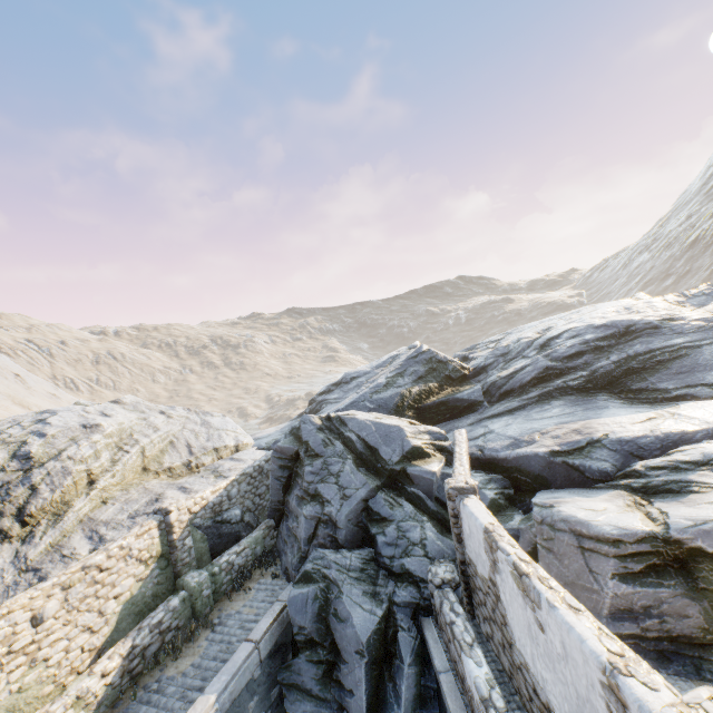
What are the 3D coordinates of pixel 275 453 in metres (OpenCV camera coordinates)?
(-3.19, 3.86, 14.10)

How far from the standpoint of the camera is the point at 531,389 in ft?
53.1

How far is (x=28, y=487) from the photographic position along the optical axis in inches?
514

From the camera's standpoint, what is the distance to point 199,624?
392 inches

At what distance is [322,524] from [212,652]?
4011 millimetres

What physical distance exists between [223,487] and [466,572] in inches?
348

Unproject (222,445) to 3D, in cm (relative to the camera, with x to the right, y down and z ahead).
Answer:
(-723, 477, 1920)

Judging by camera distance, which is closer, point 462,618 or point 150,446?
point 462,618

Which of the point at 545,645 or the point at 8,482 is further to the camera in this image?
the point at 8,482

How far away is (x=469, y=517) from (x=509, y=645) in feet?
7.33

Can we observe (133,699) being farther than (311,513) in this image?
No

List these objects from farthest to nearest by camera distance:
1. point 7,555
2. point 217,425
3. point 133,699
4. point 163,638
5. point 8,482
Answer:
point 217,425
point 8,482
point 7,555
point 163,638
point 133,699

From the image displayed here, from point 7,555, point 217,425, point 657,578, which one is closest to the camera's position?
point 657,578

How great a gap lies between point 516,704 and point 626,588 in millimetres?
3032

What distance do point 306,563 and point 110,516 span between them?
7.73 metres

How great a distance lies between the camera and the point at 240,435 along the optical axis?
811 inches

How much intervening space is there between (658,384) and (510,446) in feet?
21.3

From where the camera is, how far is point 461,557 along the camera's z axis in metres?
8.65

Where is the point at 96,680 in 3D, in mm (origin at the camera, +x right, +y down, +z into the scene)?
(-5709, 7103, 7824)

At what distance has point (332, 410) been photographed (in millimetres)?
17281

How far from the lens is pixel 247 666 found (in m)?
8.50

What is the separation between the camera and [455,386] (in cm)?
1956

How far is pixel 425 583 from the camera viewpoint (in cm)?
928
